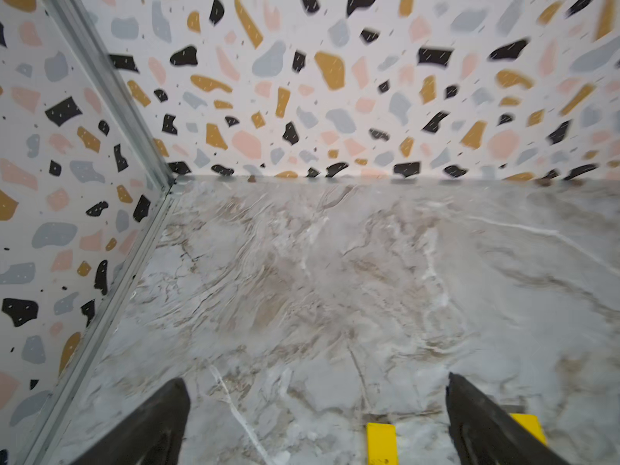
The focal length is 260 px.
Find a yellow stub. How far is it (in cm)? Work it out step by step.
Position in the image: (381, 433)
Edges: (367, 444), (396, 443)
Apparent size = √((396 - 367)² + (444 - 443)²) = 29 px
Real size ≈ 3.1 cm
Depth = focal length × real size / apparent size = 260 × 3.1 / 29 = 27.8 cm
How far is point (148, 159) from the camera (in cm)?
51.9
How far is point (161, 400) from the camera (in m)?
0.08
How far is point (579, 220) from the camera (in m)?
0.47
